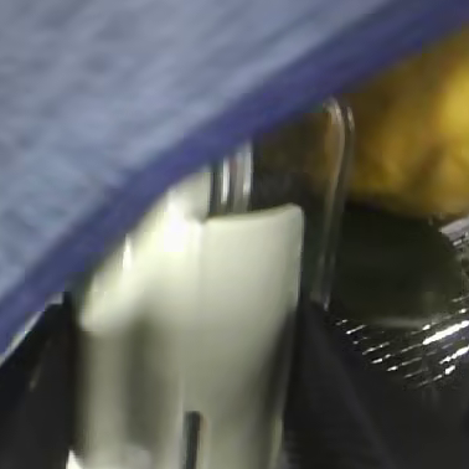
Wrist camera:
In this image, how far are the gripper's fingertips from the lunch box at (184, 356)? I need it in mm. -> About 26 mm.
